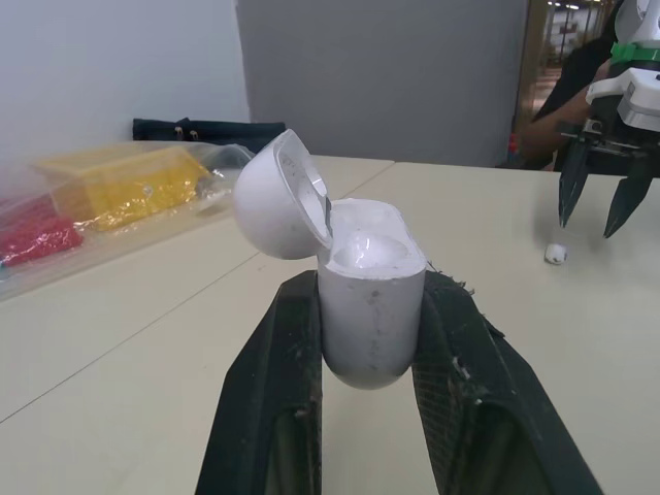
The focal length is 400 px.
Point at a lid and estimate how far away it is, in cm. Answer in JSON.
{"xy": [281, 193], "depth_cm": 7.3}
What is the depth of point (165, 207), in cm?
47.4
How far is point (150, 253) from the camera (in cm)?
42.0
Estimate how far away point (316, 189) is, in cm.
8.6
